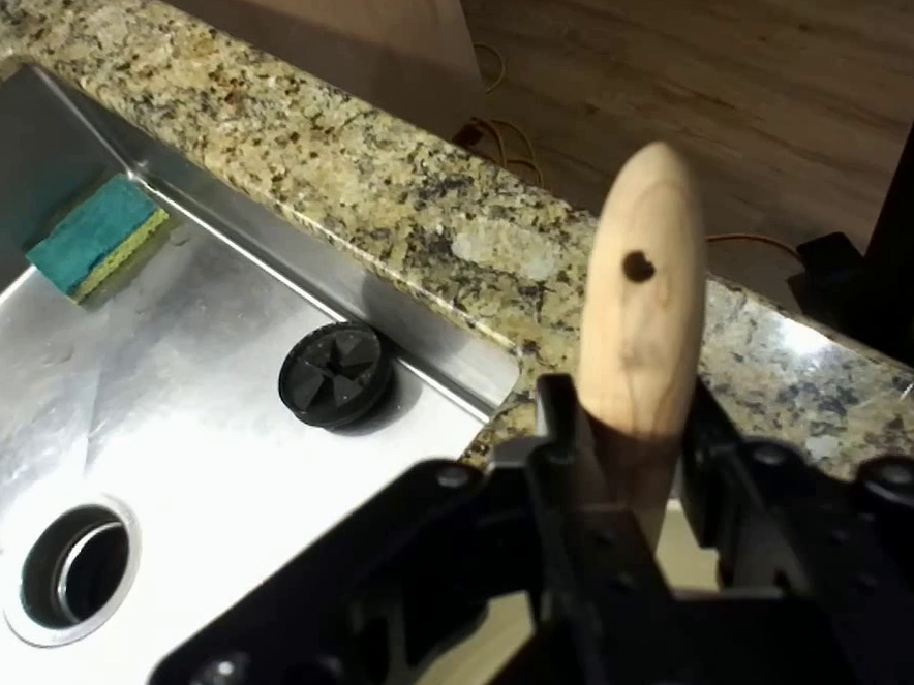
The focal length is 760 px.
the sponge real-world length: 11cm.
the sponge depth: 67cm.
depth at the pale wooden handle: 14cm.
